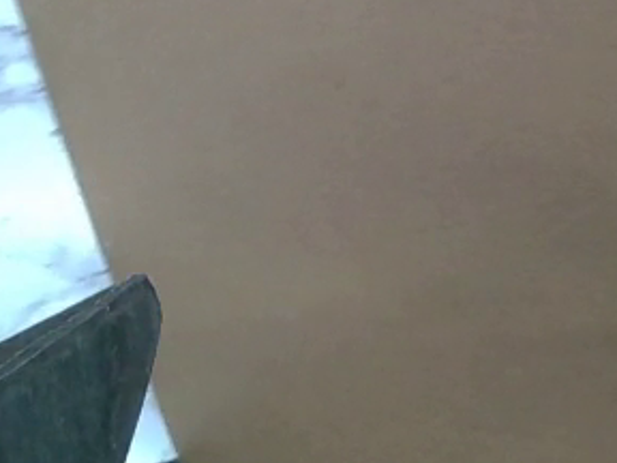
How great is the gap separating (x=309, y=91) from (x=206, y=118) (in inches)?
2.11

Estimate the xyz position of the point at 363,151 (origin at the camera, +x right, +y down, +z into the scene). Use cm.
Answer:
(1.5, -2.2, 23.3)

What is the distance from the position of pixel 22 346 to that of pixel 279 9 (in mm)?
145

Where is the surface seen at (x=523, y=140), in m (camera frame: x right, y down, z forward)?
(0.050, -0.021, 0.191)

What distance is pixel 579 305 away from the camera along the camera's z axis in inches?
7.81

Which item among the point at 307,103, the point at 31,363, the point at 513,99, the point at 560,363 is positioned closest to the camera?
the point at 31,363

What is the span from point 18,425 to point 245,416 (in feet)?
0.806

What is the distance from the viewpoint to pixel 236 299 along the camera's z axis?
31.3 centimetres

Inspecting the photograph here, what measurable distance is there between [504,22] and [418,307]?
0.300 feet

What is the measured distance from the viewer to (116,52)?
306 mm

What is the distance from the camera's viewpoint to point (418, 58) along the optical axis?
0.205 metres

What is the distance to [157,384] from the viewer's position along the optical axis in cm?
39.2

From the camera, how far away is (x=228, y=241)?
0.302m

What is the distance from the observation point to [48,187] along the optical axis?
0.359 meters

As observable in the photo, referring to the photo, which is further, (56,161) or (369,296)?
(56,161)

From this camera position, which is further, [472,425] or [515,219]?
[472,425]

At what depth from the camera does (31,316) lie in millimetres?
358

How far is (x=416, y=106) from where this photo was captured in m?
0.212

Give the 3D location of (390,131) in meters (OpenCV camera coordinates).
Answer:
(0.022, -0.027, 0.222)

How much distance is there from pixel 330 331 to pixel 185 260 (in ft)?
0.253

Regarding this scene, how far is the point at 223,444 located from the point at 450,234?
0.188 m

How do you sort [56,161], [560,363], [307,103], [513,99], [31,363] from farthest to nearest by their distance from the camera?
[56,161], [307,103], [560,363], [513,99], [31,363]

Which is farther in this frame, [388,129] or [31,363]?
[388,129]
